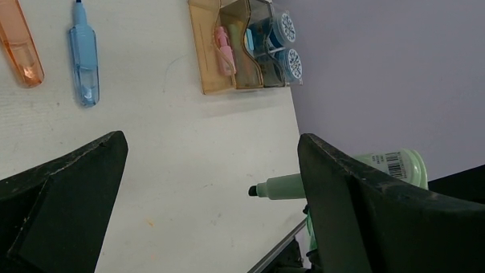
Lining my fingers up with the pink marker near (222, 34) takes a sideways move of 0.3 cm to the right.
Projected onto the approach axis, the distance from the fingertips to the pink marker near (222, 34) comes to 34.3 cm.
